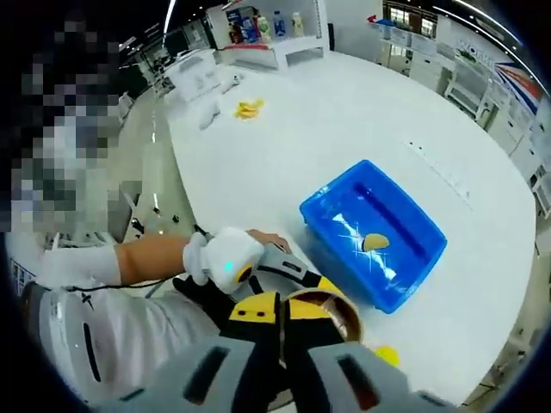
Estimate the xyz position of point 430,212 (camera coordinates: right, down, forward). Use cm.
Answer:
(32.5, 1.2, 31.2)

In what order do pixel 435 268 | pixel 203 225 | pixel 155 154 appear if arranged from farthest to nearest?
pixel 155 154, pixel 203 225, pixel 435 268

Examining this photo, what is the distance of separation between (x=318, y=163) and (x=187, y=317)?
17.87 inches

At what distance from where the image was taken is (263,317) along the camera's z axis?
8.0 cm

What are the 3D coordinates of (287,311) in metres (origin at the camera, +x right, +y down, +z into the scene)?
(0.002, 0.056, 0.088)

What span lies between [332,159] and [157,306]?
1.704 ft

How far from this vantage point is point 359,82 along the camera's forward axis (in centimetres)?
60.7

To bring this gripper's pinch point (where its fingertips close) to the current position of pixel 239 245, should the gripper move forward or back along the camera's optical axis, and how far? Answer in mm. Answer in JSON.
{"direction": "forward", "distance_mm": 59}

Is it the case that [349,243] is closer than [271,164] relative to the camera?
Yes

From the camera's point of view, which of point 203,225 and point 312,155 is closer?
point 203,225

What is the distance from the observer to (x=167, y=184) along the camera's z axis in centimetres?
171.4

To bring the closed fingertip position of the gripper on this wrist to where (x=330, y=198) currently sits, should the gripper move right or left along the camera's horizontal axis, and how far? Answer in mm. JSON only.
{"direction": "right", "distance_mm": 71}

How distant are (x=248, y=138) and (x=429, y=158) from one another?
534 mm

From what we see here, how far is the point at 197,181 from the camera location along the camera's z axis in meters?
0.465

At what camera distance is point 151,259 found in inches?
10.48

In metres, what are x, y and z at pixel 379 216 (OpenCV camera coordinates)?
(0.190, 0.018, 0.331)

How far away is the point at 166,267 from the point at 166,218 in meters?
1.508

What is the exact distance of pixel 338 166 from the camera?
407 mm

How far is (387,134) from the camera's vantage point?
1.421 ft

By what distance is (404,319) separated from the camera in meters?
0.230

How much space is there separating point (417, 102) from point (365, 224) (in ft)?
2.078

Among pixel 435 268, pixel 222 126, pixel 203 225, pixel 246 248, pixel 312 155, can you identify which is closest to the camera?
pixel 246 248

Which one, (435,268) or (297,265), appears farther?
(435,268)

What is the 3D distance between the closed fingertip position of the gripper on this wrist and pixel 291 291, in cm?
19.4

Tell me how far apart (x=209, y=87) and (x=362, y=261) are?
1071mm

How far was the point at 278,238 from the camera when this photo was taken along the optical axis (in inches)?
11.00

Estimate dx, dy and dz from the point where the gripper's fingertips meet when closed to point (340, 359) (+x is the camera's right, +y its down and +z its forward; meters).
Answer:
(0.009, 0.000, -0.081)
